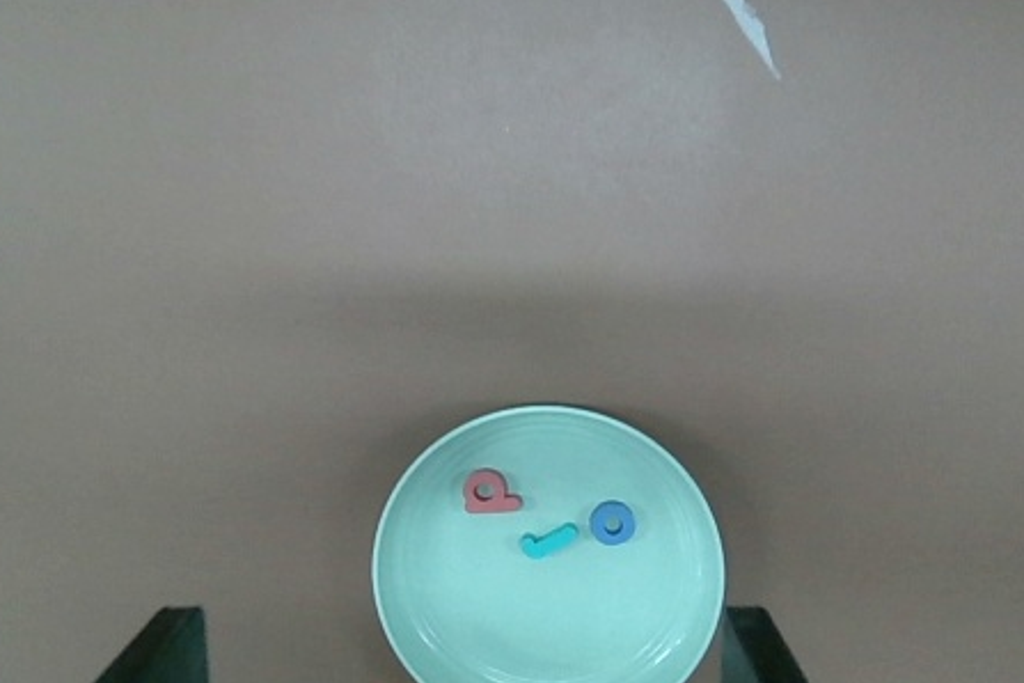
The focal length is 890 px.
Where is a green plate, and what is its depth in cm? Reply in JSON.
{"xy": [548, 636], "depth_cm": 52.6}
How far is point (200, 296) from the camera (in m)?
0.519
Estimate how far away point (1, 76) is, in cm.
51.0
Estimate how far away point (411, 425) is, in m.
0.521
